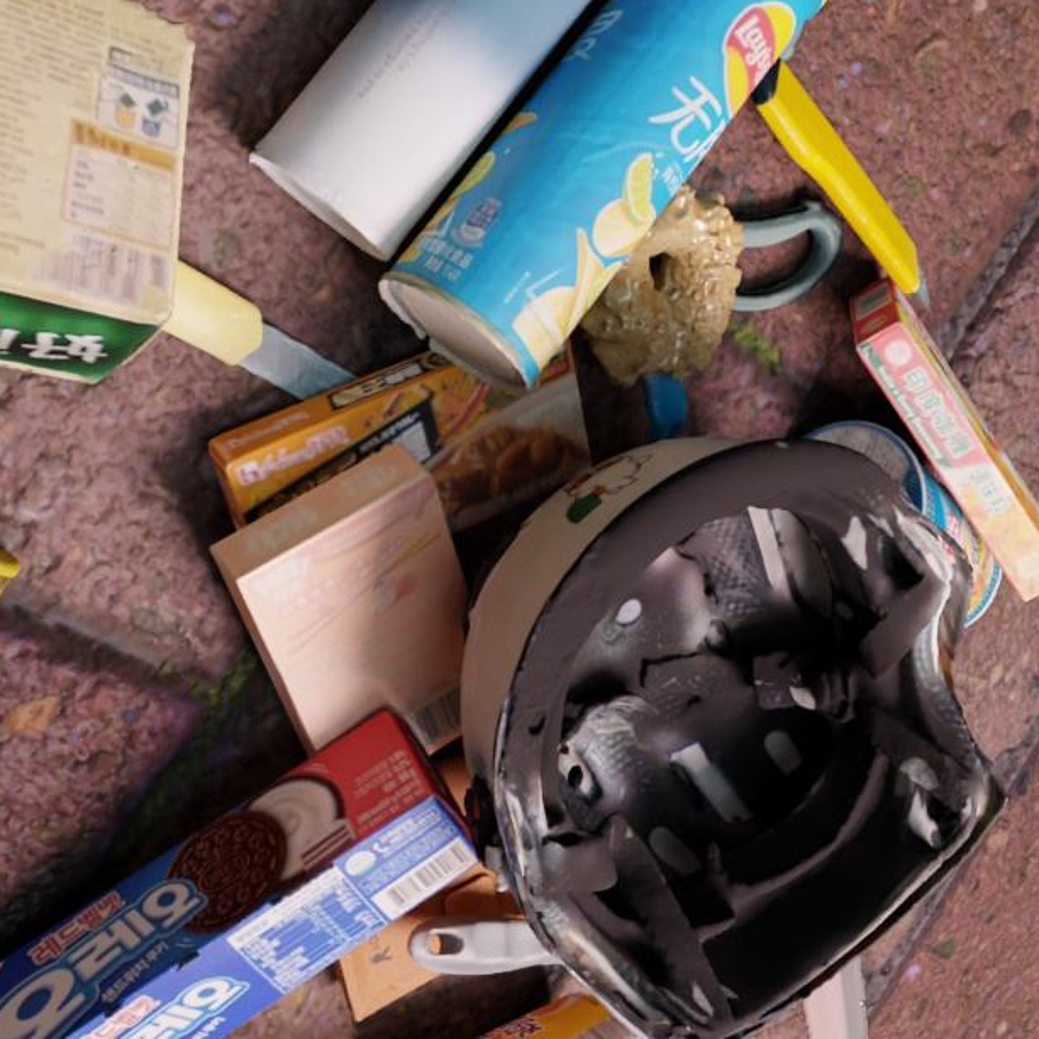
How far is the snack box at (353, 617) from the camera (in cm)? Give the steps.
Opposite edges: (311, 489), (437, 751)
Real size across the line of sight ≈ 11.9 cm
Apparent size = √((437 − 311)² + (751 − 489)²) = 291 px
Focal length ≈ 1560 px
Depth = focal length × real size / apparent size = 1560 × 11.9 / 291 = 63.8 cm
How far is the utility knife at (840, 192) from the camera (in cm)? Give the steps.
Opposite edges: (765, 78), (919, 290)
Real size across the line of sight ≈ 12.1 cm
Apparent size = √((919 − 765)² + (290 − 78)²) = 262 px
Depth = focal length × real size / apparent size = 1560 × 12.1 / 262 = 72.0 cm
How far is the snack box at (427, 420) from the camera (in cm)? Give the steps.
Opposite edges: (208, 441), (586, 439)
Real size across the line of sight ≈ 15.7 cm
Apparent size = √((586 − 208)² + (441 − 439)²) = 378 px
Depth = focal length × real size / apparent size = 1560 × 15.7 / 378 = 64.8 cm
